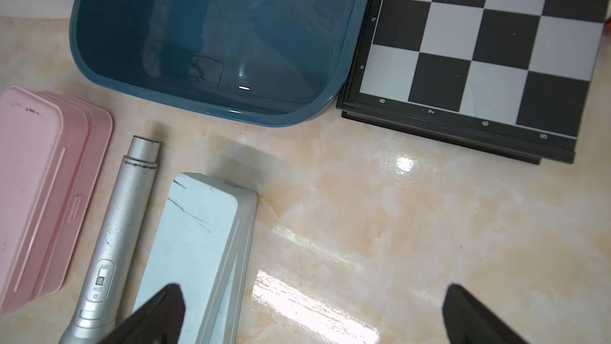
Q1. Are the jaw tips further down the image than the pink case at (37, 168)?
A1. Yes.

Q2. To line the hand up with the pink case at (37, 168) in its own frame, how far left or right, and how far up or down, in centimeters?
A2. It's 25.8 centimeters to the left and 3.6 centimeters down.

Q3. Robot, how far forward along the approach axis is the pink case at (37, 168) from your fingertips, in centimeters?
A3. Around 15.0 centimeters to go.

